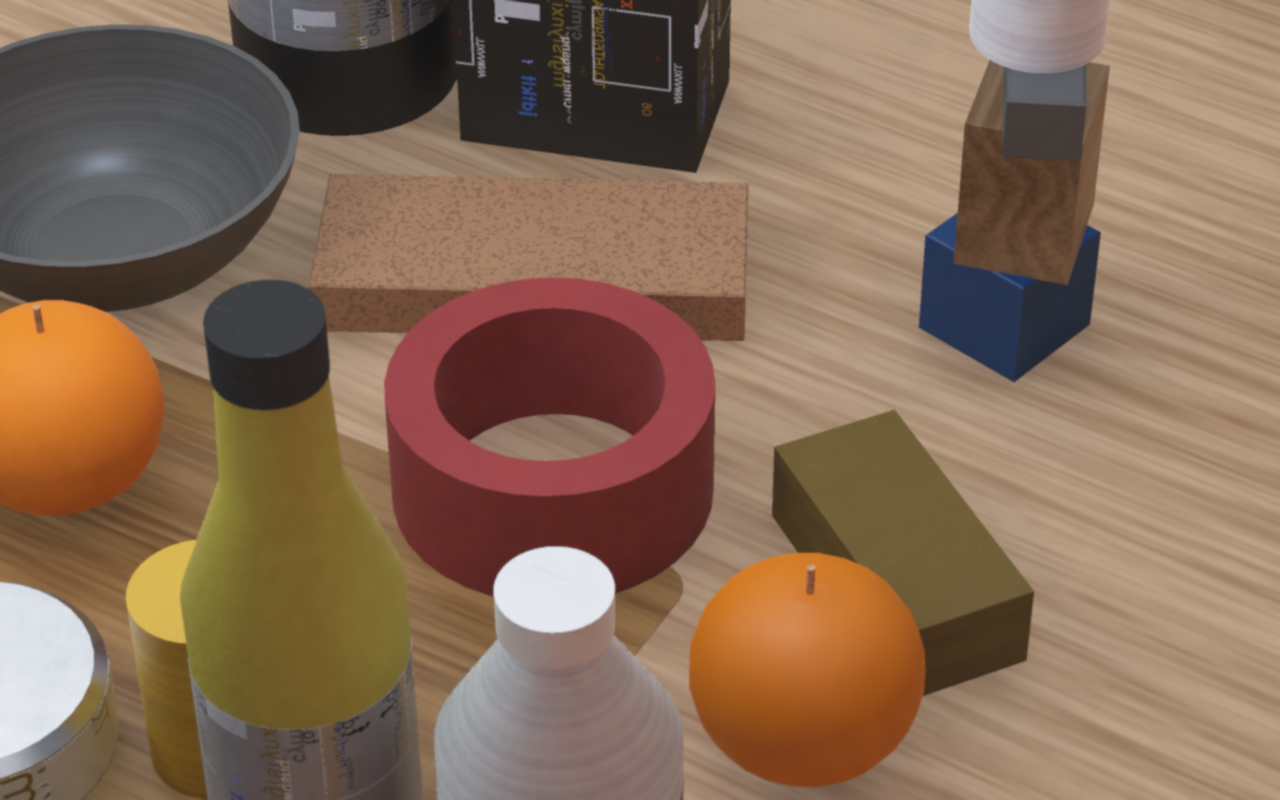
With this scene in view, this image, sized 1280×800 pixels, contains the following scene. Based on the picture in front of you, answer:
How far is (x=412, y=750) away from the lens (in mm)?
866

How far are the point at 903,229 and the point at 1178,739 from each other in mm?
264

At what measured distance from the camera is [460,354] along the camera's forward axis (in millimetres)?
1054

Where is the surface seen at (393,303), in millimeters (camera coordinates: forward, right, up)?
(1116, -87, 34)

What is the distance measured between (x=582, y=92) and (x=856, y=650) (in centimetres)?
33.1

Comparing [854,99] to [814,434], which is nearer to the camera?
[814,434]

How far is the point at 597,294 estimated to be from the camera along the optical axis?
1.066 m

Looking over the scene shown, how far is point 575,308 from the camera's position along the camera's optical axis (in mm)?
1061

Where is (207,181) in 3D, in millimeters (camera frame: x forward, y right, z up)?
(1177, -162, 82)

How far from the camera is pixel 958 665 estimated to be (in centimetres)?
99.0

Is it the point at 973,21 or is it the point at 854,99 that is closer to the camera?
the point at 973,21

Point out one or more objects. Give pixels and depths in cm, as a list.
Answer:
- box (528, 233): 113.4 cm

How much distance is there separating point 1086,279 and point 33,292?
368 mm

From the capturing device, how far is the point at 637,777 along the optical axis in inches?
31.39

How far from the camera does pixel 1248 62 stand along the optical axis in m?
1.248

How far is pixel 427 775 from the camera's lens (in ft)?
3.176

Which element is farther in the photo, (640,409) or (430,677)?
(640,409)

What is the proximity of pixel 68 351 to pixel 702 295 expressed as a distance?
0.743 ft
